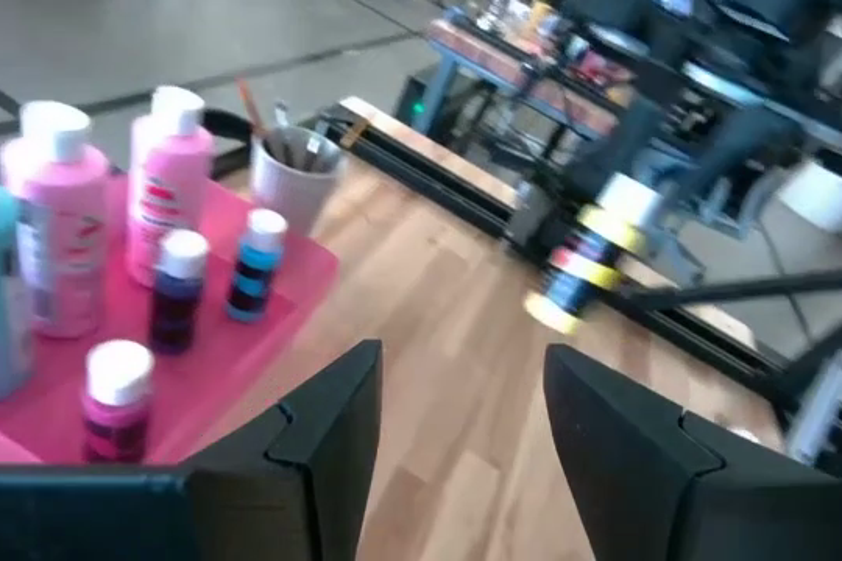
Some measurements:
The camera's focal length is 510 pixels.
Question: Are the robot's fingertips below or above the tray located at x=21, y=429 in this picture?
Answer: above

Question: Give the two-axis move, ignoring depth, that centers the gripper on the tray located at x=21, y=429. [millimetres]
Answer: 253 millimeters to the left and 132 millimeters down

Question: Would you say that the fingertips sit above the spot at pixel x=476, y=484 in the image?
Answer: yes

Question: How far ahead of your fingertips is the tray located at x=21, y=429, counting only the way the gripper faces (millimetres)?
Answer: roughly 159 millimeters

